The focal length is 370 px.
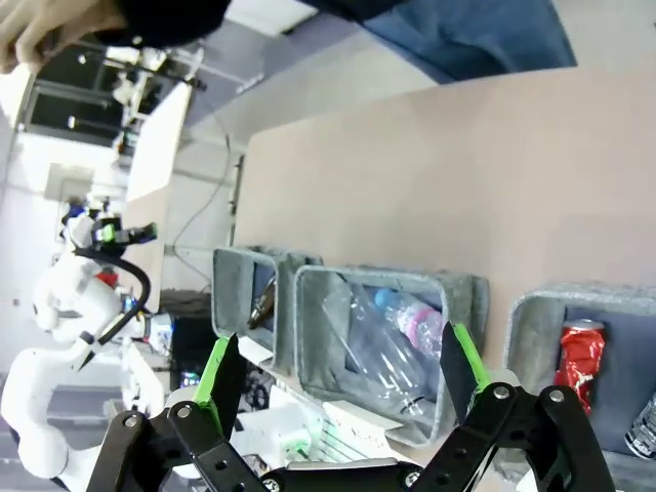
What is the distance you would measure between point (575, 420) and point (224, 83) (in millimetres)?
4070

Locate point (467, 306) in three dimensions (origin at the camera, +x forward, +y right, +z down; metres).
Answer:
(0.442, 0.174, 0.066)

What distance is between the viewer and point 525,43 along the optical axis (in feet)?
1.827

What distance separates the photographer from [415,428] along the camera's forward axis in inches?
19.10

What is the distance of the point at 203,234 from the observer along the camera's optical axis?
2419 mm

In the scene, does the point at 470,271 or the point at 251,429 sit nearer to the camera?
the point at 470,271

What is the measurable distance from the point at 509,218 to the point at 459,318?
0.153m

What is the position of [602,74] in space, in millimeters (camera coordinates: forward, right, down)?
(348, 352, -230)

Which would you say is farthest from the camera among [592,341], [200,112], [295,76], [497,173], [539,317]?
[200,112]

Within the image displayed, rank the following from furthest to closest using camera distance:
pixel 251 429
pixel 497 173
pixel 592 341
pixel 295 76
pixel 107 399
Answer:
pixel 107 399
pixel 295 76
pixel 251 429
pixel 497 173
pixel 592 341

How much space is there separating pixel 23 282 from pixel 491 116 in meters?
5.583

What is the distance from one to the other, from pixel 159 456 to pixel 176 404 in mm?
18

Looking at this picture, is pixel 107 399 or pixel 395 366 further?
pixel 107 399

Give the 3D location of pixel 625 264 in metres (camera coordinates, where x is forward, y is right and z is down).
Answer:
(0.331, 0.339, 0.013)

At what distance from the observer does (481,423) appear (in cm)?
8.5

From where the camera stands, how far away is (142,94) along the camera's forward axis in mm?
4149

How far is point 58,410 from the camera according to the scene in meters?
3.870

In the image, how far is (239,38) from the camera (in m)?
3.453

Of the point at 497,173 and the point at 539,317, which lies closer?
the point at 539,317

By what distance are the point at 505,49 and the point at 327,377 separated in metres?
0.697

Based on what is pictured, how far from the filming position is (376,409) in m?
0.562

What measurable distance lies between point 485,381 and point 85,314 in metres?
0.884

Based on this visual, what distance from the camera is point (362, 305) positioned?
0.635m
